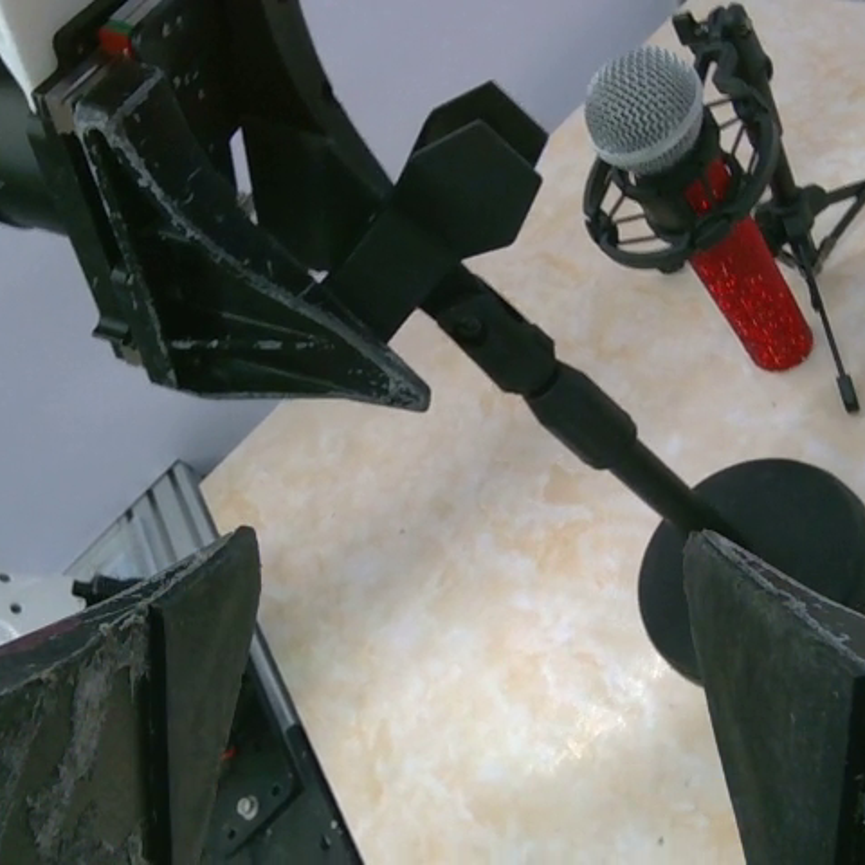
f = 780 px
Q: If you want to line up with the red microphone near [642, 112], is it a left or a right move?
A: right
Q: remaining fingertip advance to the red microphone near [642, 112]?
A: 23.5 centimeters
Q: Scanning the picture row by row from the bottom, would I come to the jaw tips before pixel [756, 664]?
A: no
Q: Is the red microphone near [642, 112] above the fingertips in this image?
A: yes
